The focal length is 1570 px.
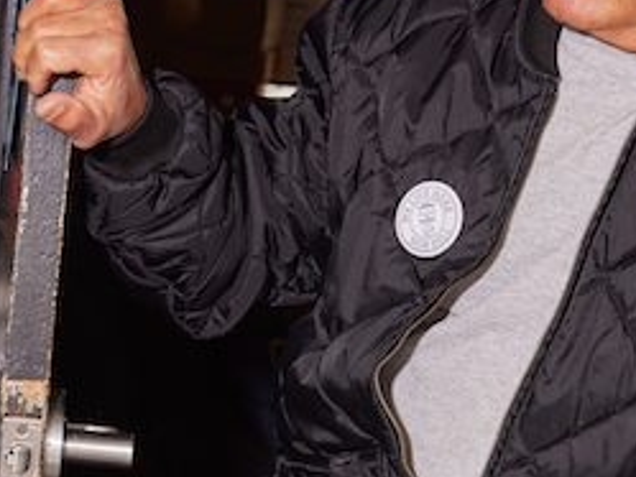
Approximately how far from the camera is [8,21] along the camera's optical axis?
225cm

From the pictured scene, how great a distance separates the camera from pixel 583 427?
1473 mm

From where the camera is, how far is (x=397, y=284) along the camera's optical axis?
1501 mm

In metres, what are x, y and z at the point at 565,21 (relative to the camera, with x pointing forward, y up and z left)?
(1.50, 0.20, -0.23)

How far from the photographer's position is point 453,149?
5.00 feet

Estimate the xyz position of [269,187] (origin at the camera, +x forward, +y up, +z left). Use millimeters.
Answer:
(1597, 52, 50)

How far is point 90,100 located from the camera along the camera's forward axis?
1293 millimetres

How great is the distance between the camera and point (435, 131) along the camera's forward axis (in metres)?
1.54

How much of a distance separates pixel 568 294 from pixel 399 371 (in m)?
0.17

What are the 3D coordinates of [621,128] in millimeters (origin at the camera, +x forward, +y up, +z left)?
(1534, 103, -283)

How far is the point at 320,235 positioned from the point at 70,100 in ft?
1.63

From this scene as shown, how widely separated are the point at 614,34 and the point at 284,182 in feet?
1.13

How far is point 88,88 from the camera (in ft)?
4.22

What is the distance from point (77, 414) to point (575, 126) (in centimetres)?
166

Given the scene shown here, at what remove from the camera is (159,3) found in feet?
13.8

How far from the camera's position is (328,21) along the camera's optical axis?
1.62m

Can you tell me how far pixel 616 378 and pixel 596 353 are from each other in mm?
29

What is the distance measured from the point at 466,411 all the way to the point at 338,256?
196mm
